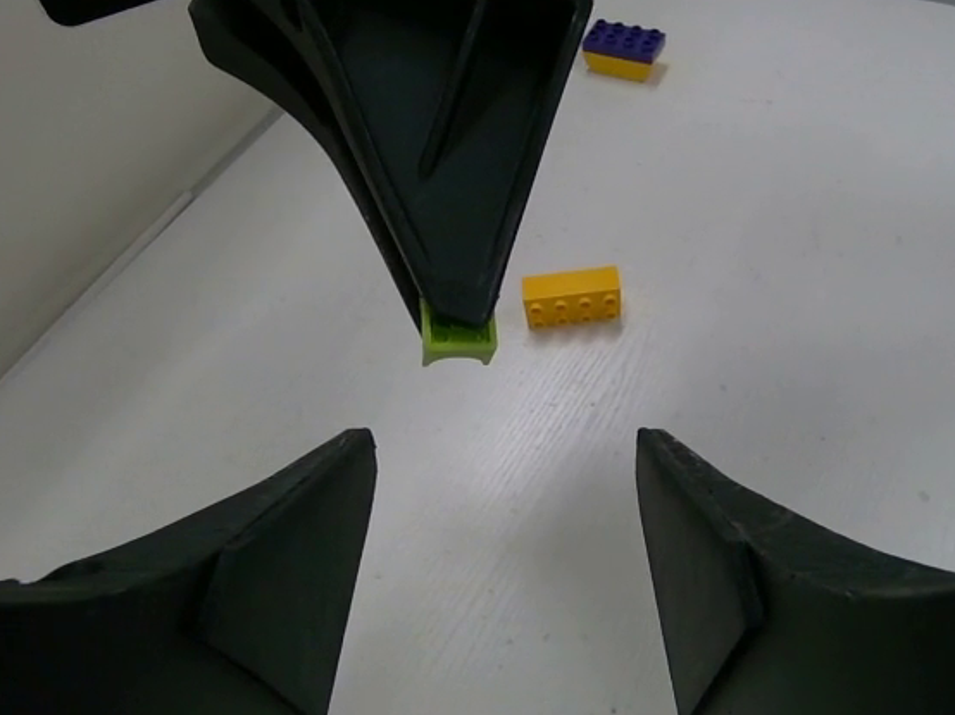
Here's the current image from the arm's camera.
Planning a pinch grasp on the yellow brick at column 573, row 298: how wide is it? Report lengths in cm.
Around 3.6 cm
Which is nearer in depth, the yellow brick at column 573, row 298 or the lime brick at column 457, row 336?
The lime brick
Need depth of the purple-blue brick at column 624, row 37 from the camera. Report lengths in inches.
Around 22.3 in
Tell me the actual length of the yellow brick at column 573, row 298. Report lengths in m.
Around 0.062 m
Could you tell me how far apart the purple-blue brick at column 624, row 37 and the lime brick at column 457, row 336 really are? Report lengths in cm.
Around 50.4 cm
